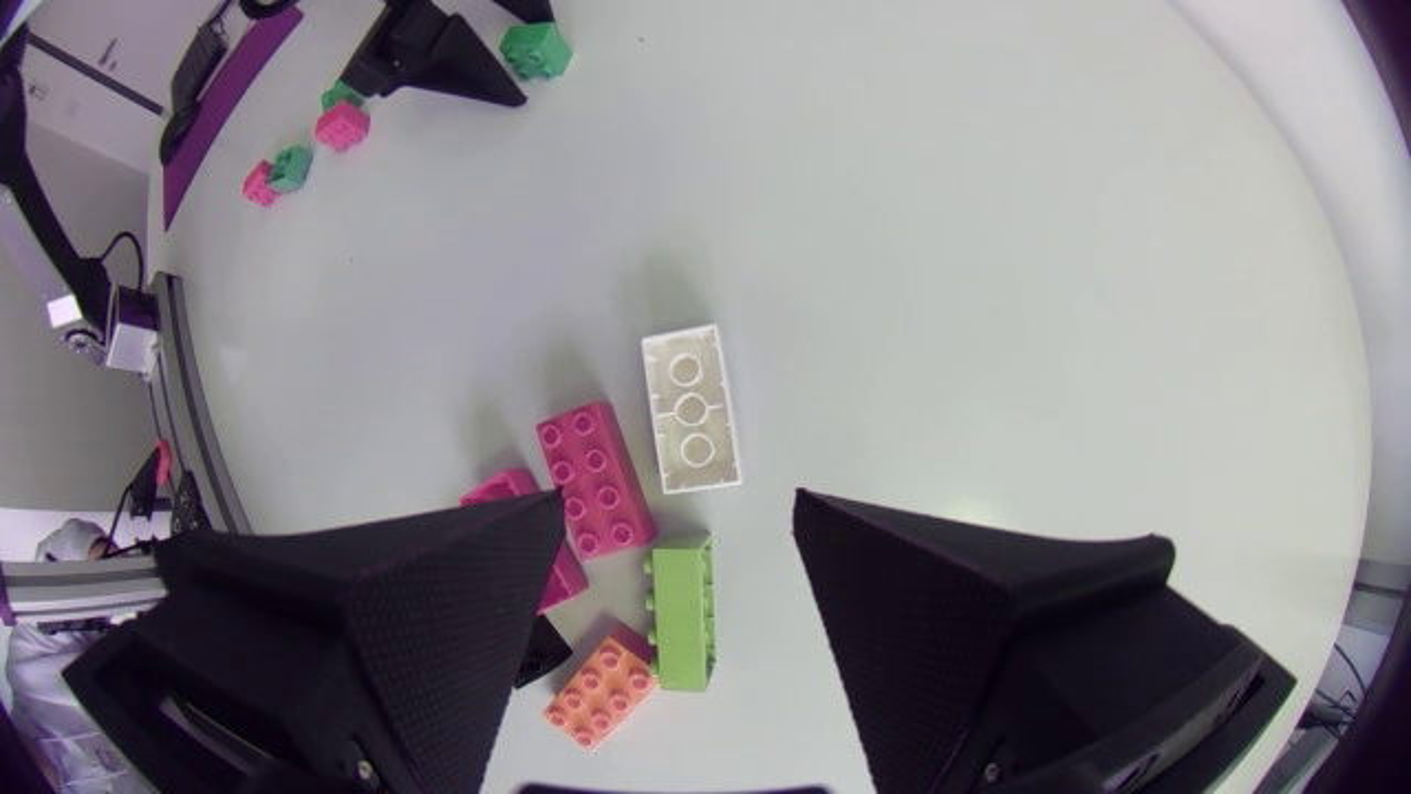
1. To pick up the white brick, how wide is it across?
3.1 cm
2. Work out how long the white brick is.
6.4 cm
3. How far is the white brick from where the picture was taken?
19.8 cm
